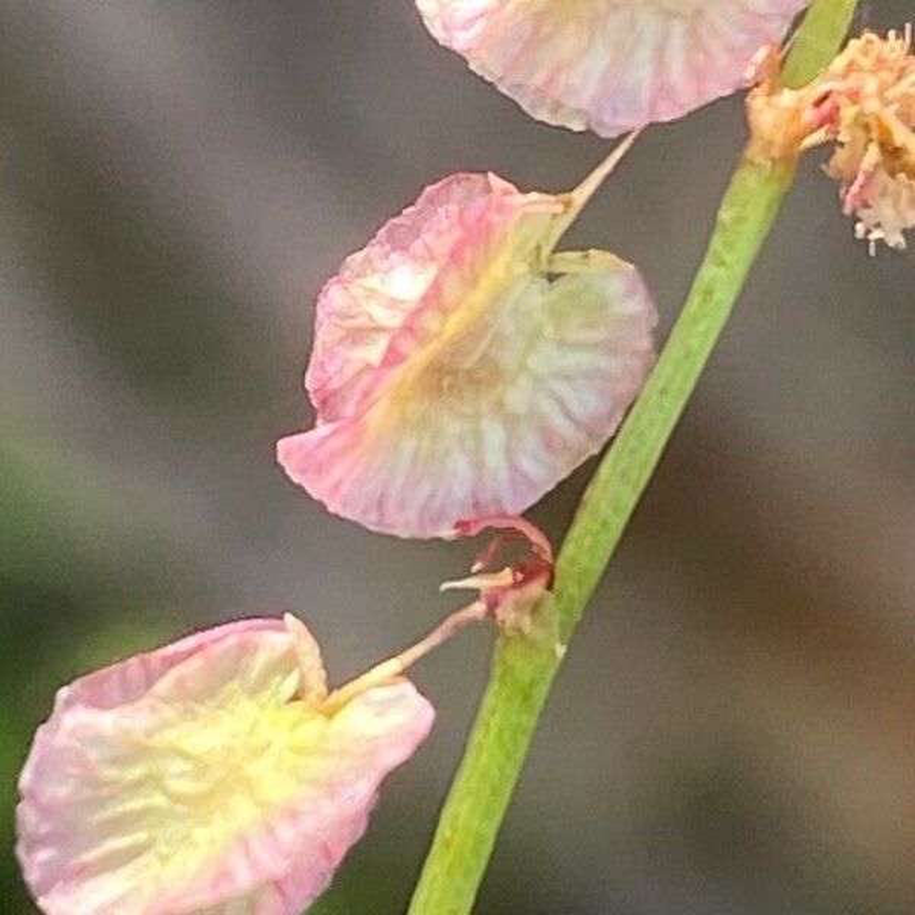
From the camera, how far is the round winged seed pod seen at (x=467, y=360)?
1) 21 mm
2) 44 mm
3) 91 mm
3) 91 mm
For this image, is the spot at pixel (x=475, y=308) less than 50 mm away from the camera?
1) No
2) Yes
1) No
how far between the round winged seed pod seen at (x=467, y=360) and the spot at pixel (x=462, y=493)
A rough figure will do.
4 mm
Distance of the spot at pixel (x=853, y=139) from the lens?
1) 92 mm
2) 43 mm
1) 92 mm
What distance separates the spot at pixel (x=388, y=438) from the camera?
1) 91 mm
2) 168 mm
1) 91 mm
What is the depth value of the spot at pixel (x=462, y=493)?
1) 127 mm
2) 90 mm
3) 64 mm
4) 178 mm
2) 90 mm
